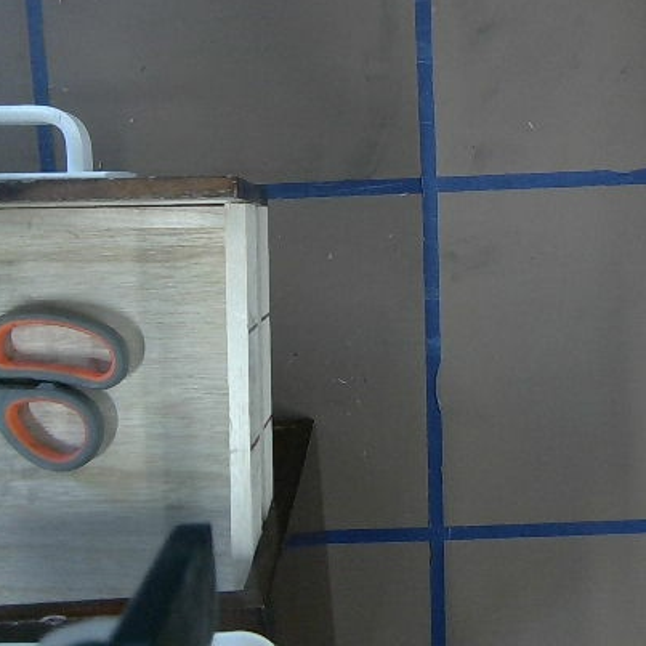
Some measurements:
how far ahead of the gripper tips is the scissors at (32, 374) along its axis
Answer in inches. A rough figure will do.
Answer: 8
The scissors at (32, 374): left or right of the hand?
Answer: left
